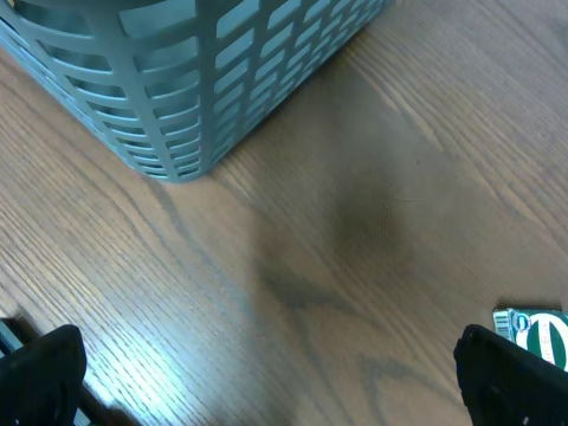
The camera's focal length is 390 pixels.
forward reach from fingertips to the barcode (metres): 0.194
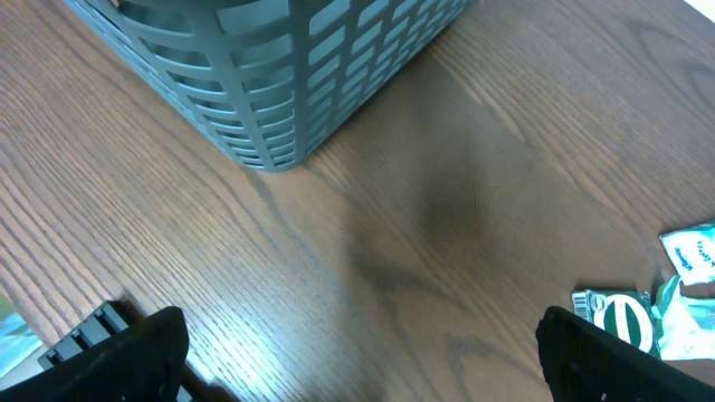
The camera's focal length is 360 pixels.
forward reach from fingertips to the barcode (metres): 0.193
